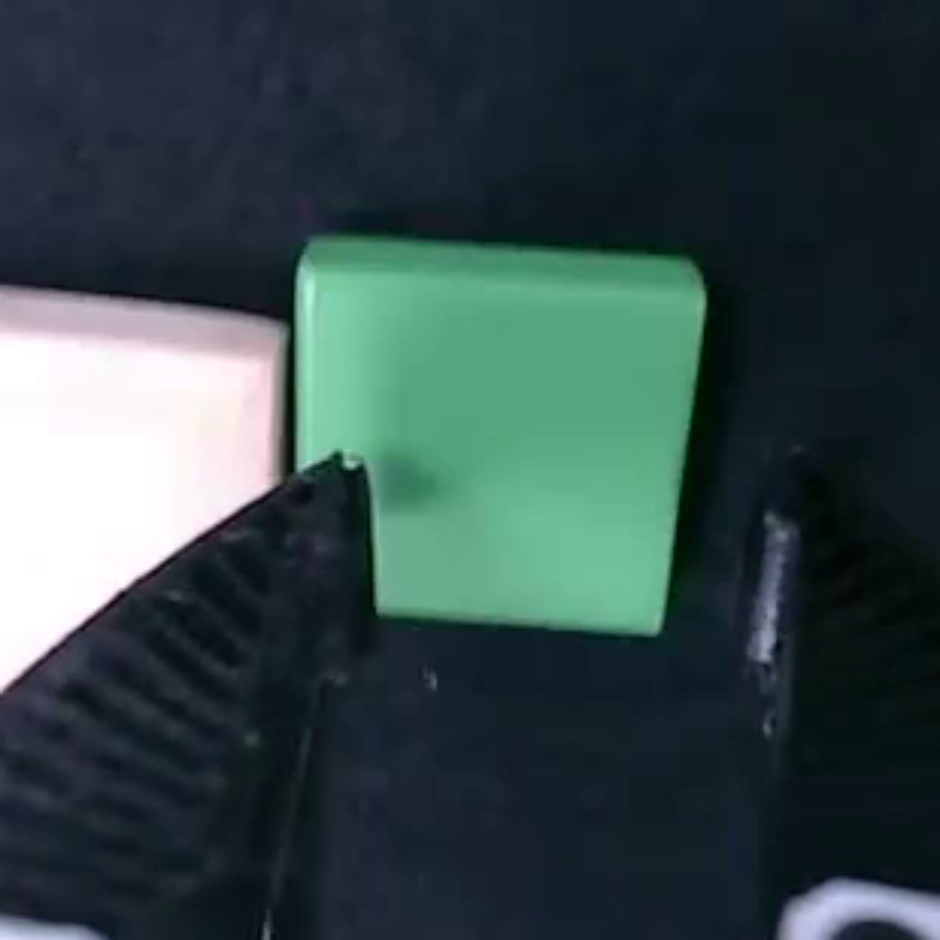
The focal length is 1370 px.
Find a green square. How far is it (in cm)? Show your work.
Position in the image: (507, 386)
Edges: (299, 419), (683, 447)
Size in the image = sqrt((683 - 299)^2 + (447 - 419)^2) = 385 px
Actual size ≈ 3.6 cm
Distance from the camera = focal length * actual size / size in the image = 1370 * 3.6 / 385 = 12.8 cm
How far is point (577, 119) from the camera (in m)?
0.121
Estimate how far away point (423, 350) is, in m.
0.124
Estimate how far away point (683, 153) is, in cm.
12.2
